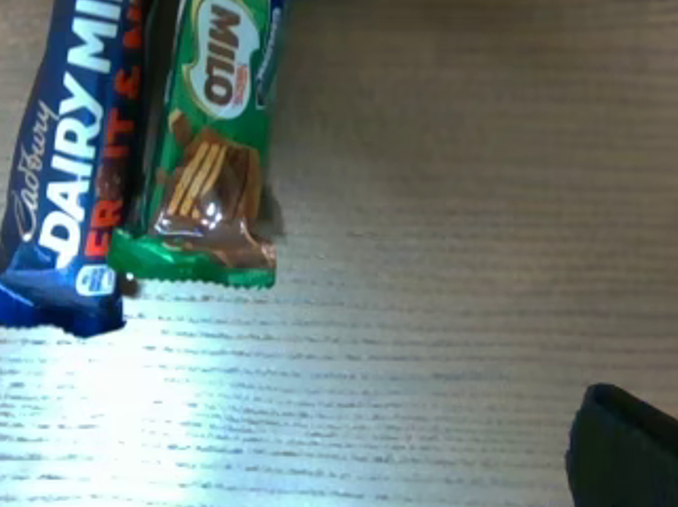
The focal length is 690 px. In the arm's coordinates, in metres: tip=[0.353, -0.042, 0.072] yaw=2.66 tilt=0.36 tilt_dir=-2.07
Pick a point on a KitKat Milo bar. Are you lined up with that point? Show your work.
KitKat Milo bar: pixel (193, 239)
Going straight down, the gripper lands at: (241, 298)
Gap right in the image ≈ -0.011 m
Gap up in the image ≈ 0.014 m
Image right, in the arm's axes = (cos(yaw), sin(yaw)) = (cos(2.66), sin(2.66)) = (-0.886, 0.463)
Image up, in the arm's axes = (-sin(yaw), cos(yaw)) = (-0.463, -0.886)
Move = gap right × image right + gap up × image up = -0.011 × (-0.886, 0.463) + 0.014 × (-0.463, -0.886) = (0.003, -0.017) m
Target = tip + move = (0.353, -0.042) + (0.003, -0.017) = (0.356, -0.059) m
Distance to move = √(0.003² + (-0.017)²) = 0.017 m
Lined up (within 0.02 m)? 0.017 < 0.02, so yes
